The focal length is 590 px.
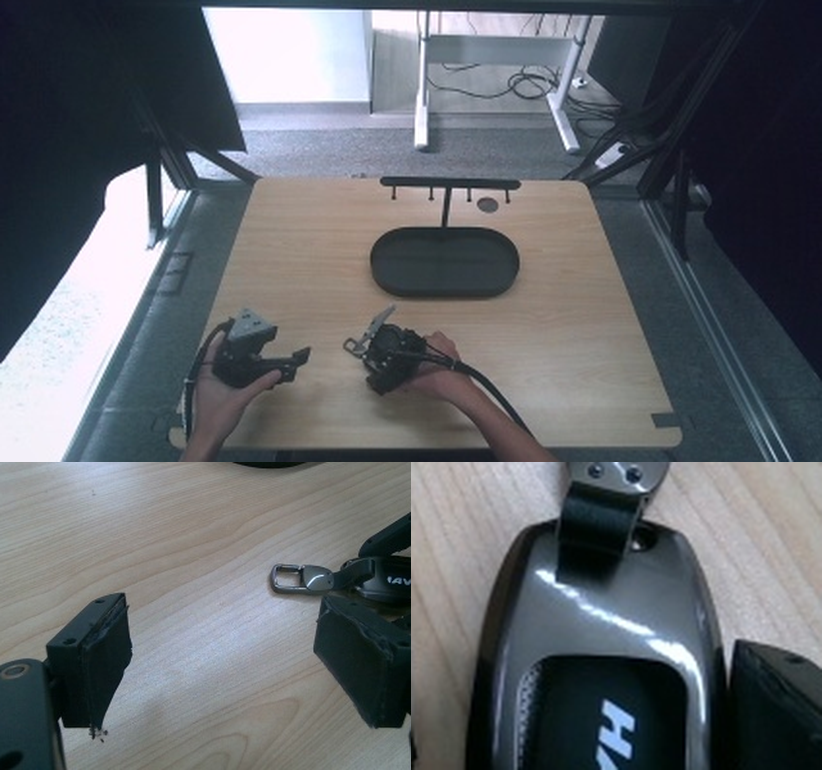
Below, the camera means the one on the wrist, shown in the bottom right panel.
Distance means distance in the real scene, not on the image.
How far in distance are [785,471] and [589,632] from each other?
0.063 m

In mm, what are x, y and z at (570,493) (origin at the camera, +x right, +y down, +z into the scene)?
(-7, -18, 88)

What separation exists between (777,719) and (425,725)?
0.060 meters

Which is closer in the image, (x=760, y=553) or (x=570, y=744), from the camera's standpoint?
(x=570, y=744)

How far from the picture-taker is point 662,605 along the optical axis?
0.085m

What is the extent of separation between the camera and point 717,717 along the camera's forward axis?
84 millimetres

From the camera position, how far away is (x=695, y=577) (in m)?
0.088

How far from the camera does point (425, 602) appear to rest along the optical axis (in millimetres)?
108

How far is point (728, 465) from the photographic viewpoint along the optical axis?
0.401ft

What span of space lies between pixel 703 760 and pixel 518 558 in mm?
38

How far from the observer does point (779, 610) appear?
118 mm

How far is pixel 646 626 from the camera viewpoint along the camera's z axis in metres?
0.083

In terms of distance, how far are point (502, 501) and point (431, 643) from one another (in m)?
0.031

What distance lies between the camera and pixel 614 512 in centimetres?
8.6

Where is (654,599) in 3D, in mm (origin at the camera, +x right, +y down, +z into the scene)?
(5, -2, 85)

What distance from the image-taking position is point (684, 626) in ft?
0.277

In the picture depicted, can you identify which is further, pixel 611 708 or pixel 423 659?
pixel 423 659

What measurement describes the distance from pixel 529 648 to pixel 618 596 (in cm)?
1.5

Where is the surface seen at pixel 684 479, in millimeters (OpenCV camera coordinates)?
(13, -26, 120)

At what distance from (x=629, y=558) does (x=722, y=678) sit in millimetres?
21

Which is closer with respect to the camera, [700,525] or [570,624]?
[570,624]
